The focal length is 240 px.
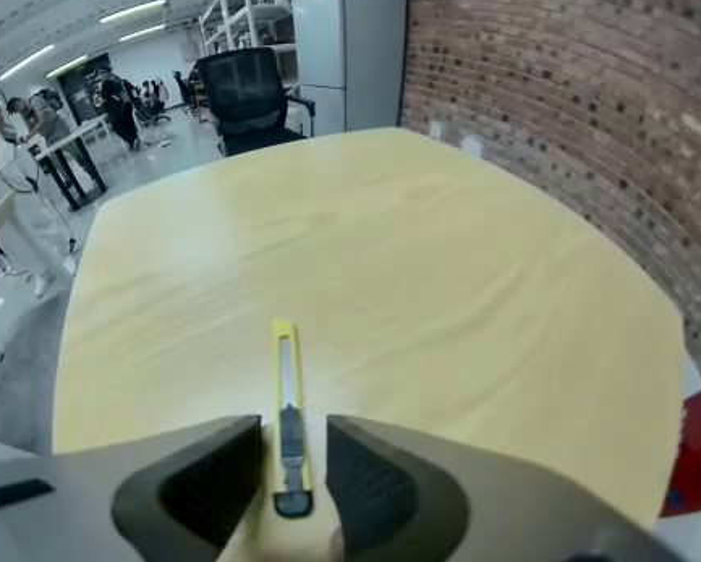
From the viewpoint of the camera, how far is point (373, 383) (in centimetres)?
12.3

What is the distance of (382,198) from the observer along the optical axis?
258 mm

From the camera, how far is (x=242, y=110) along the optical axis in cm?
116.8

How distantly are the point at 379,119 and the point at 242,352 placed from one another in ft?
6.029

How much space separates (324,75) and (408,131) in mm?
1252

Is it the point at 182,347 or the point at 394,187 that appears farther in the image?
the point at 394,187

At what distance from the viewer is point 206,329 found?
0.429ft

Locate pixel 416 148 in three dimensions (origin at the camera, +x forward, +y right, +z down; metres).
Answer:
(0.397, 0.118, -0.223)

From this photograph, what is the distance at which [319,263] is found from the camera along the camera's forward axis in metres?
0.180

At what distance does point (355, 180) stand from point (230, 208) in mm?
147

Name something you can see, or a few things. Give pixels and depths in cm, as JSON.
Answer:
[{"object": "utility knife", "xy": [285, 412], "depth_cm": 10.2}, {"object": "table", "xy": [452, 264], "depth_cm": 19.5}]

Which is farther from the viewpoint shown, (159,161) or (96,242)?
(159,161)

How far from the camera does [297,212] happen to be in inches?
8.88

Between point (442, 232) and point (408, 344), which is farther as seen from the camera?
point (442, 232)

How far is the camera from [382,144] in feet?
1.300

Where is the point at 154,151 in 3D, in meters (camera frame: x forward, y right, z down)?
(2.504, -2.605, -1.889)

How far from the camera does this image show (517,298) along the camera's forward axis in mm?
177

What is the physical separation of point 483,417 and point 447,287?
8.9 cm
